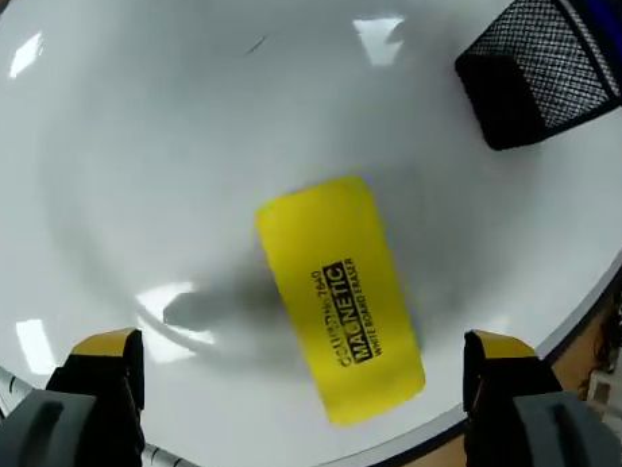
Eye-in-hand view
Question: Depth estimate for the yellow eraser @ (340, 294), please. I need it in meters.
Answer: 0.114m.

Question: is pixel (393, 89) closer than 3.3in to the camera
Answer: No.

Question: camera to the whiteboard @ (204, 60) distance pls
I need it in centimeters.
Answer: 13.6cm.

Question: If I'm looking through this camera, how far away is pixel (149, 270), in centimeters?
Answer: 13.0cm.

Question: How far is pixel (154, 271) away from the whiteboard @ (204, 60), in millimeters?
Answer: 123mm.

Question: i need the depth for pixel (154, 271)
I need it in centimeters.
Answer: 13.0cm.

